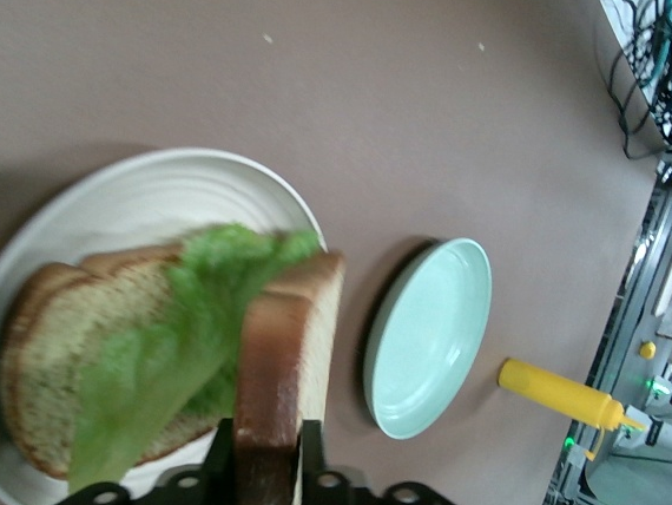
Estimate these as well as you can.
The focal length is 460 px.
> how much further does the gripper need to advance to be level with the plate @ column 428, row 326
298 millimeters
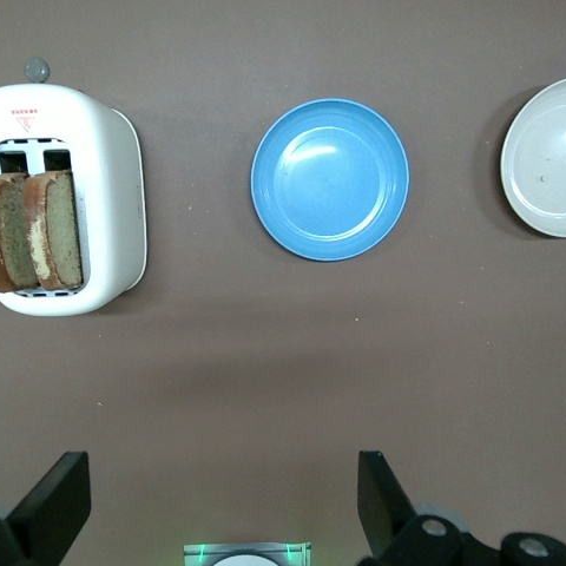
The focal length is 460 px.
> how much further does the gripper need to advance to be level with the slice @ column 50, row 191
231 millimeters
